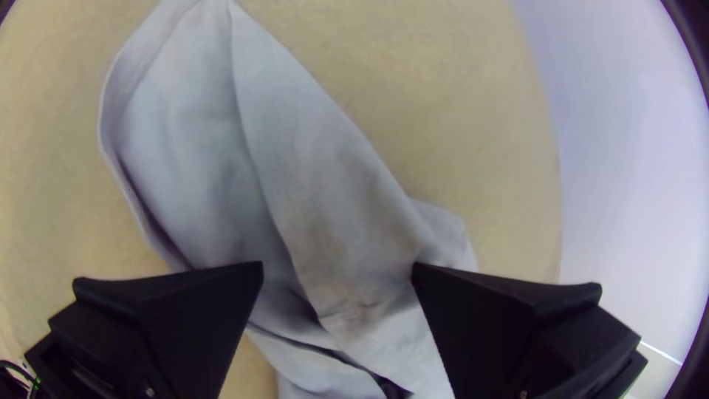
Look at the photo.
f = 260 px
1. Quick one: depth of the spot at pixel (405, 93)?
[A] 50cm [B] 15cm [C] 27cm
B
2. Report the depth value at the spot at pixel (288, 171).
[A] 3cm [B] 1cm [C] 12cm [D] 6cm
C
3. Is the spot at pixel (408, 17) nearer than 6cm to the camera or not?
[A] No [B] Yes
A
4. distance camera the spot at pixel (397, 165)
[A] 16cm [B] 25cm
A
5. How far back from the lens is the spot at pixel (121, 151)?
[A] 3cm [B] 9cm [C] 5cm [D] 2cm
B
